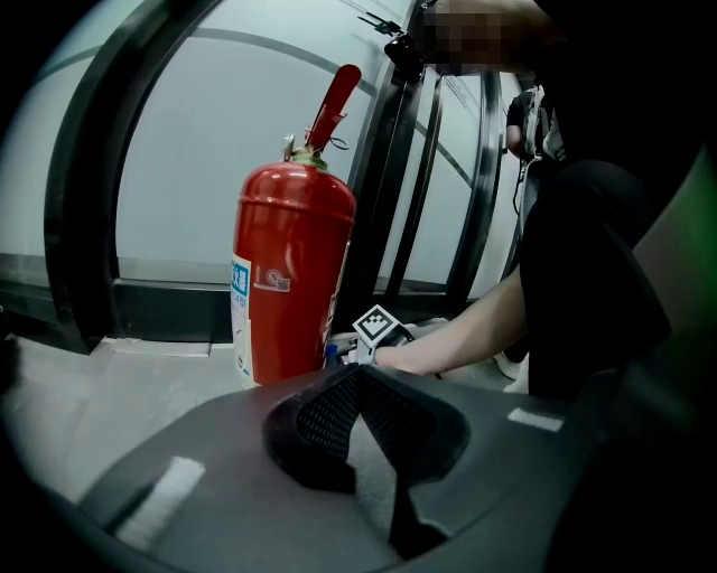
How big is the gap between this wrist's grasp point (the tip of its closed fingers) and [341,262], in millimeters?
104

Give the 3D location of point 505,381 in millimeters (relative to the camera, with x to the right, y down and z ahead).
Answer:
(644, 423, 545)

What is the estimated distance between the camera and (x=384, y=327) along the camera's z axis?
292 mm

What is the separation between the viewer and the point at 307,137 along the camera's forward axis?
0.466 ft

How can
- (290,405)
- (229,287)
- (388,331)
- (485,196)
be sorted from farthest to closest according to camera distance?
(485,196) → (229,287) → (388,331) → (290,405)

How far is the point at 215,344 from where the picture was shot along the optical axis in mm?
384

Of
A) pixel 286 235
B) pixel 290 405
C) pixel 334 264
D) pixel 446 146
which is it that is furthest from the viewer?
pixel 446 146

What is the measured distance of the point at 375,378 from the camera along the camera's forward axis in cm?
9.1

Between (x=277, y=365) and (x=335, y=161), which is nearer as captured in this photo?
(x=277, y=365)

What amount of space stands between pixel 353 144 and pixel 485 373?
3.221 ft

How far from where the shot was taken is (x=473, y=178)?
800 mm

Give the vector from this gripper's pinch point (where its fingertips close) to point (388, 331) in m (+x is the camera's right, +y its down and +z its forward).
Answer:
(0.042, 0.027, 0.173)

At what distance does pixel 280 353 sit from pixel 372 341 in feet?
0.528

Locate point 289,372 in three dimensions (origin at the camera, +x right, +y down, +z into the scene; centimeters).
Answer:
(-8.0, 10.0, 17.3)

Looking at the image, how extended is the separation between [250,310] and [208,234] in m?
0.331

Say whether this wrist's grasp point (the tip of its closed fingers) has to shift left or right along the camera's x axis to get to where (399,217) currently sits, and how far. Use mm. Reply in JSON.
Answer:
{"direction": "right", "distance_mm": 140}

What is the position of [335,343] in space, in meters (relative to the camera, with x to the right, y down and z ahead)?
(-0.083, 0.202, 0.566)

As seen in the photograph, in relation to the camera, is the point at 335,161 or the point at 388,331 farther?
the point at 335,161

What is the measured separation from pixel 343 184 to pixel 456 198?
882 mm

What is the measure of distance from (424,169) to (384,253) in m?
0.331

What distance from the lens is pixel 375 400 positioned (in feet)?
0.296

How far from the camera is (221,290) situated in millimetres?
356

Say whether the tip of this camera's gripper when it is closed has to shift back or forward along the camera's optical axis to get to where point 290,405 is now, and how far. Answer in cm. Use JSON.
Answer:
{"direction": "back", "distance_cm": 4.9}

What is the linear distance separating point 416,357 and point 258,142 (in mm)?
569

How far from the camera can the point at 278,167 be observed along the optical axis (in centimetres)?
12.3

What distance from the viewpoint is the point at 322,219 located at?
136 millimetres
